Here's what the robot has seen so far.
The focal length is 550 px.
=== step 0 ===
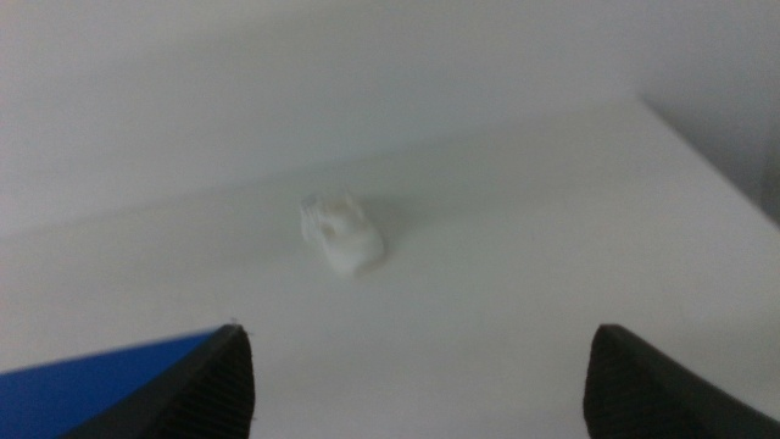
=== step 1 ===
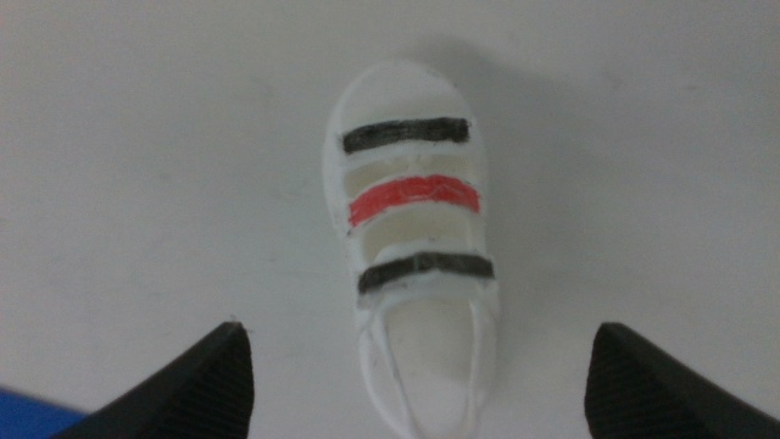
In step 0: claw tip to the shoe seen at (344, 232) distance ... 0.34 metres.
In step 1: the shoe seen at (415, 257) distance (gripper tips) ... 0.06 metres.
